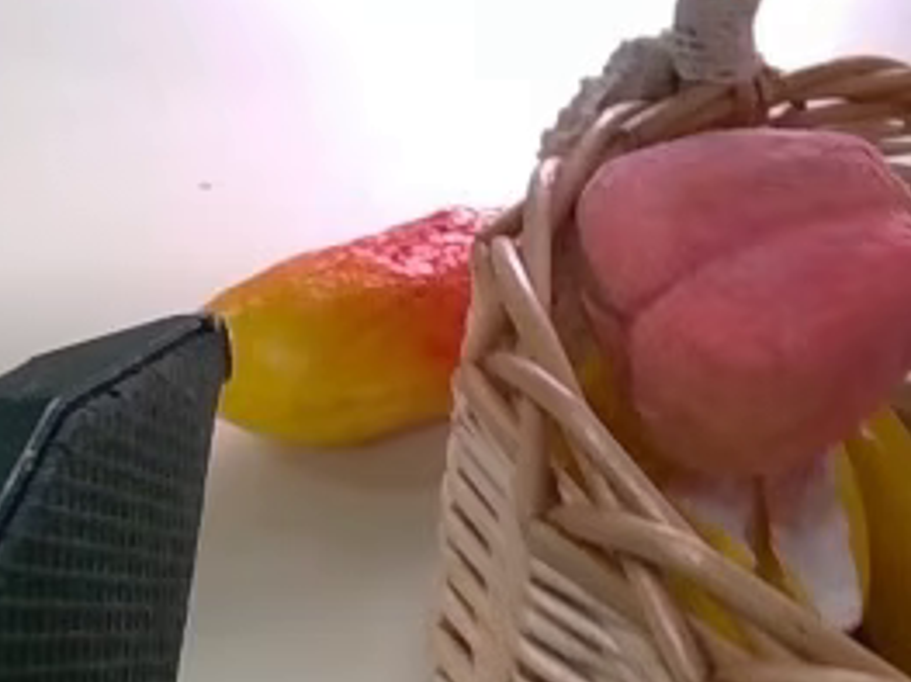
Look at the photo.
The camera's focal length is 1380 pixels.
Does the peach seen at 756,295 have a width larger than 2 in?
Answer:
yes
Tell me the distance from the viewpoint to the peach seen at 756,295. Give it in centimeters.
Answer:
23.3 cm
